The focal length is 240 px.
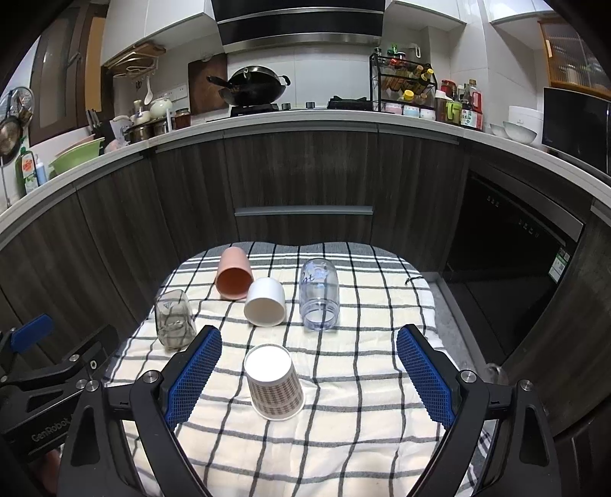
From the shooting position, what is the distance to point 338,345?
1.153 feet

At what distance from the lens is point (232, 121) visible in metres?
0.726

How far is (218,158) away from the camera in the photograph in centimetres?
83.1

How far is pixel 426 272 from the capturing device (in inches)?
43.14

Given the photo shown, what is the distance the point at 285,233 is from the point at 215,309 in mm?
642

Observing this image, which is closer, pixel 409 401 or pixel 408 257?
pixel 409 401

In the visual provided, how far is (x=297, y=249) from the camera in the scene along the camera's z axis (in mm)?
585

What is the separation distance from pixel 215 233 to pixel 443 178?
3.424 feet

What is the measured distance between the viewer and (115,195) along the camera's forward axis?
24.94 inches

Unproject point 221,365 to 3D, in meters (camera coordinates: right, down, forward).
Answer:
(-0.135, 0.158, 0.320)

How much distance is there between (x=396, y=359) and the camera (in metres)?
0.320

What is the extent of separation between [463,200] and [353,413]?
954mm

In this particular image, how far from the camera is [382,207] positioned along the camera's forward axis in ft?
3.049

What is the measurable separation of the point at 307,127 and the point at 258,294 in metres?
0.678

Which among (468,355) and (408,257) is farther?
(408,257)

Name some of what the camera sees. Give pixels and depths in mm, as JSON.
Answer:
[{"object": "checked paper cup", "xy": [273, 382], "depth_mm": 212}, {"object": "wok", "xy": [248, 88], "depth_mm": 790}, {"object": "checked cloth", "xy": [363, 382], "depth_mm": 292}, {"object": "spice rack", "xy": [405, 84], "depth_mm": 926}]

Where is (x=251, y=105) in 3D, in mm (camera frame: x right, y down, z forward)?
(-272, -738, 902)

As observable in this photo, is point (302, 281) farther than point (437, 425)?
Yes
